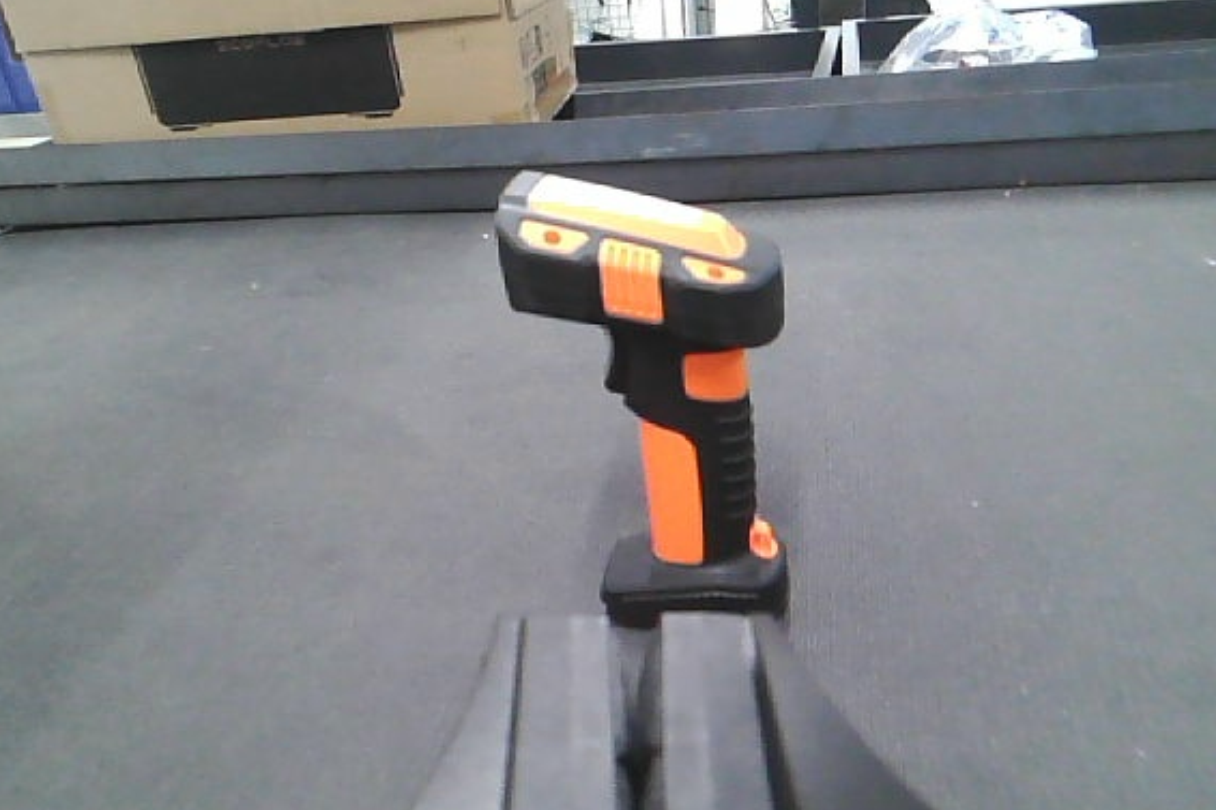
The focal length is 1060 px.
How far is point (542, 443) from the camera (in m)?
0.60
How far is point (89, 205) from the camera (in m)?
1.06
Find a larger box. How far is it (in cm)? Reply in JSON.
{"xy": [153, 31], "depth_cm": 98.1}
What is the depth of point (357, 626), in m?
0.47
